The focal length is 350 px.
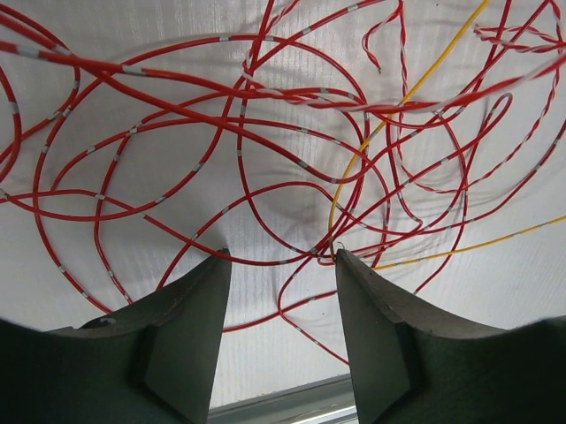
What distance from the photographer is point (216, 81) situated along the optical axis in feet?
0.372

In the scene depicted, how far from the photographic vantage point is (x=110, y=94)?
0.353ft

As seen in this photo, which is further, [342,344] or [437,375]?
[342,344]

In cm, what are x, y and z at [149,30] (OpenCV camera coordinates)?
(-3.6, -5.6, 10.1)

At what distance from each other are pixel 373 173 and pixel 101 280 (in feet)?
0.400

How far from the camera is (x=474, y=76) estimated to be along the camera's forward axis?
136 mm

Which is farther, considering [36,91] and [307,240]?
[307,240]

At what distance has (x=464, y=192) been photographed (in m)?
0.168

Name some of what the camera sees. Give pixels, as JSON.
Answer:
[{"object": "yellow strand", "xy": [431, 70]}]

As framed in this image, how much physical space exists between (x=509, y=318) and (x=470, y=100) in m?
0.181

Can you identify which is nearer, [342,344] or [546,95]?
[546,95]

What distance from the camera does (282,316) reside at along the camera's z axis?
18.1 centimetres

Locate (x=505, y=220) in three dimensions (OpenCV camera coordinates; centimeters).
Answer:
(12.9, 0.0, 18.6)

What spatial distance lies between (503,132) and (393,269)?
0.085 m

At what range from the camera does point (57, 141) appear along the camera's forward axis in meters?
0.111

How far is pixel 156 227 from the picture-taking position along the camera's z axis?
135mm

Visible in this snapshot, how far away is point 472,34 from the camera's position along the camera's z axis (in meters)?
0.127

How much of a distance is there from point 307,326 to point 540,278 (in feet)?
0.549
